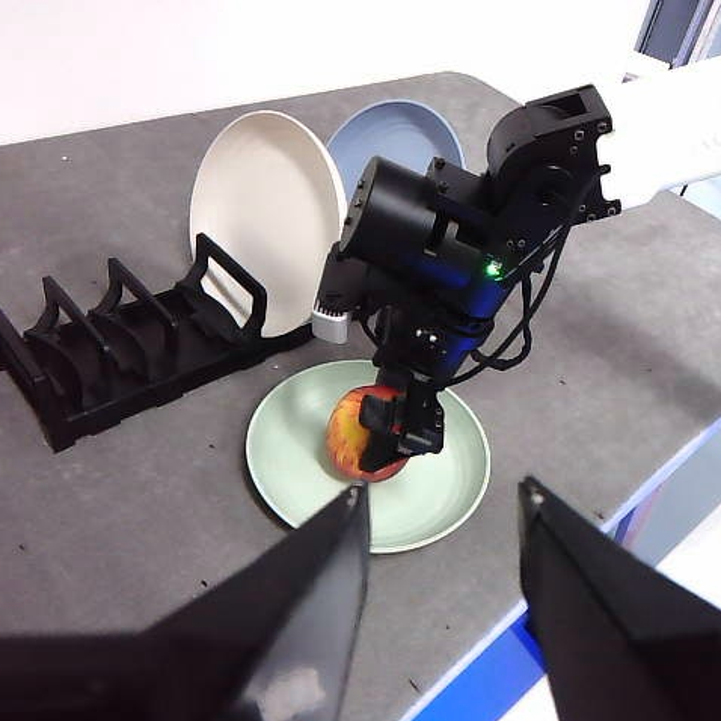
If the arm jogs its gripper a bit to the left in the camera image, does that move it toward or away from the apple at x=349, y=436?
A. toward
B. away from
A.
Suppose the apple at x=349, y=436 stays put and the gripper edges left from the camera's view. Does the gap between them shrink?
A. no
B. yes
B.
